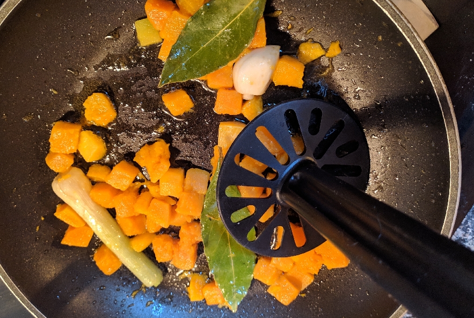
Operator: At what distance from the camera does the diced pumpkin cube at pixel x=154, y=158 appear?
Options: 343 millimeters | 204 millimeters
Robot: 204 millimeters
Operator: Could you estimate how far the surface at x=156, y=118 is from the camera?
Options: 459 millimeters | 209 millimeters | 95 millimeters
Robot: 209 millimeters
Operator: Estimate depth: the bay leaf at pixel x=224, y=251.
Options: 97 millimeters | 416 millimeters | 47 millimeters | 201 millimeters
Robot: 201 millimeters
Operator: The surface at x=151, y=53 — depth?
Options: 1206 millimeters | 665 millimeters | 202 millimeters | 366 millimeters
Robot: 202 millimeters
